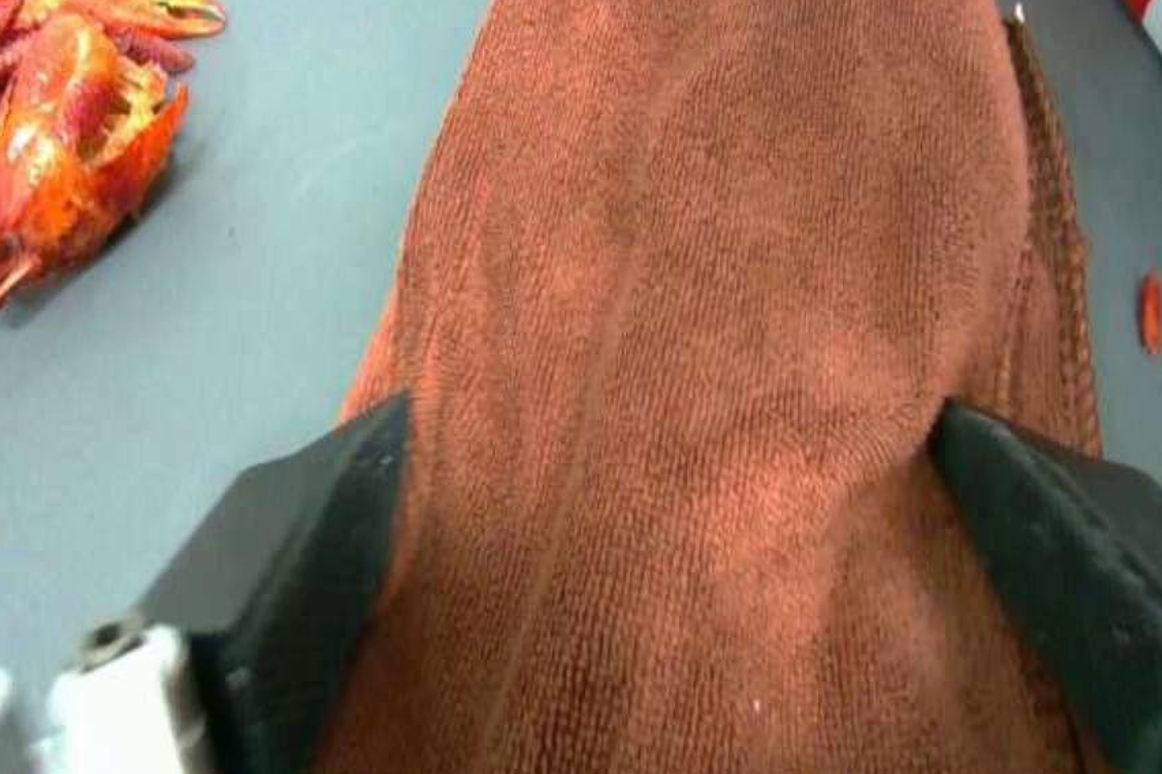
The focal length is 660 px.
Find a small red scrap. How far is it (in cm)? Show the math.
Position in the image: (1150, 311)
Edges: (1151, 270), (1151, 356)
Apparent size = 356 - 270 = 86 px
Physical size ≈ 1.6 cm
Depth = focal length × physical size / apparent size = 660 × 1.6 / 86 = 12.3 cm
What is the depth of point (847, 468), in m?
0.113
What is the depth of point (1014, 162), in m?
0.130
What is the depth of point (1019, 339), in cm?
12.4
